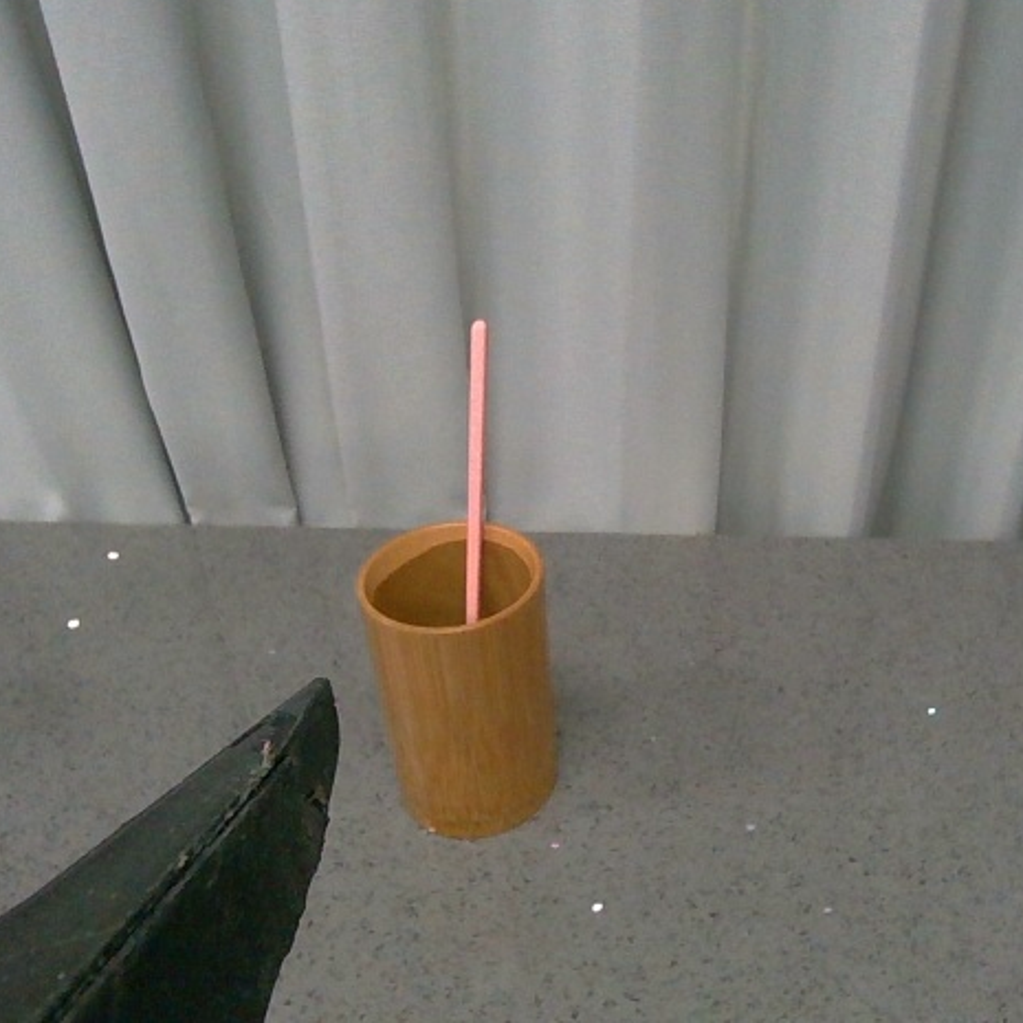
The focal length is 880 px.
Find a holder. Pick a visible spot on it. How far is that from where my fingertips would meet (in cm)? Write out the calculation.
Where the fingertips would meet: at (676, 702), depth ≈ 10.0 cm
Holder: at (458, 680), depth ≈ 36.4 cm
Forward = object depth - fingertip depth = 36.4 - 10.0 = 26.4 cm
Right of the fingertips ≈ -7.0 cm
Down from the fingertips ≈ 5.0 cm
Total distance = √(forward² + right² + down²) = √(26.4² + (-7.0)² + 5.0²) = 27.8 cm
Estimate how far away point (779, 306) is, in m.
0.602
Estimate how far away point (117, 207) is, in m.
0.517
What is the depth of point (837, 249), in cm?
56.0
